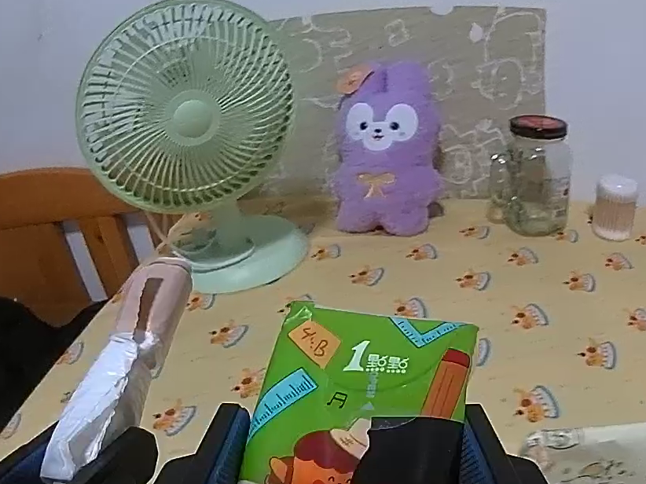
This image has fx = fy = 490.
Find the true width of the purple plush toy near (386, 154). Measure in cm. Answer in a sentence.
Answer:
Side to side, the width of the purple plush toy near (386, 154) is about 12.6 cm.
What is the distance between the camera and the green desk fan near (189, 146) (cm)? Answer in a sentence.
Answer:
Along the camera's viewing axis, the green desk fan near (189, 146) is 40.7 cm out.
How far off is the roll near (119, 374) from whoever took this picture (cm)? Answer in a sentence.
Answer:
The range from the camera to the roll near (119, 374) is 13.6 cm.
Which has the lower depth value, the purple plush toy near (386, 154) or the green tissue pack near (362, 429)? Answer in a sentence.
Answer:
Comparing how far the purple plush toy near (386, 154) and the green tissue pack near (362, 429) are from the camera, the nearer is the green tissue pack.
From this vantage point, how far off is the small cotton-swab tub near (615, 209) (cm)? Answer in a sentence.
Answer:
From the lens, the small cotton-swab tub near (615, 209) is about 53.0 cm away.
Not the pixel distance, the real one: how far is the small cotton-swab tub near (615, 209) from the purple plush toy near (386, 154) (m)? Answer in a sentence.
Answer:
Measured point to point, the small cotton-swab tub near (615, 209) and the purple plush toy near (386, 154) are 0.295 m apart.
